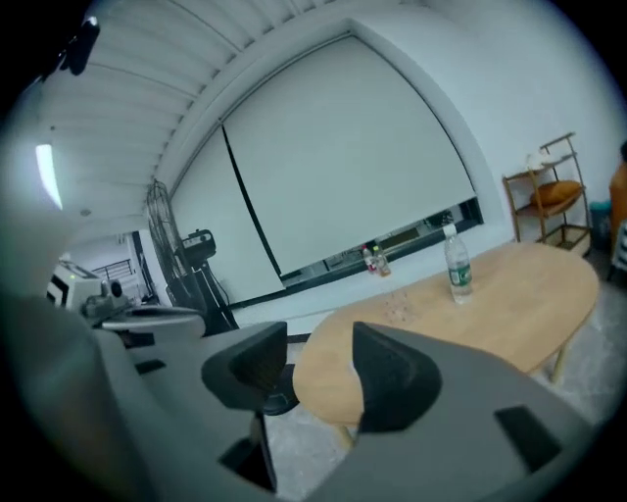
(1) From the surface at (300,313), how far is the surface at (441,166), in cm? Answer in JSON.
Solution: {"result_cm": 156.7}
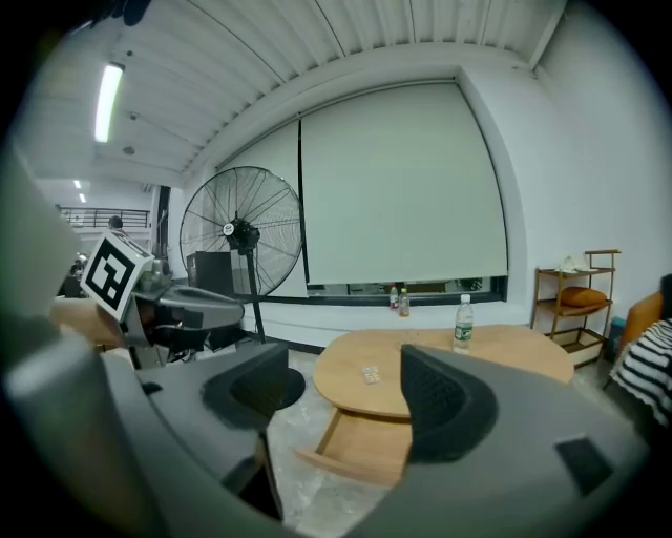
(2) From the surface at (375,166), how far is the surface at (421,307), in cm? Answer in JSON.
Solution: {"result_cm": 126.3}
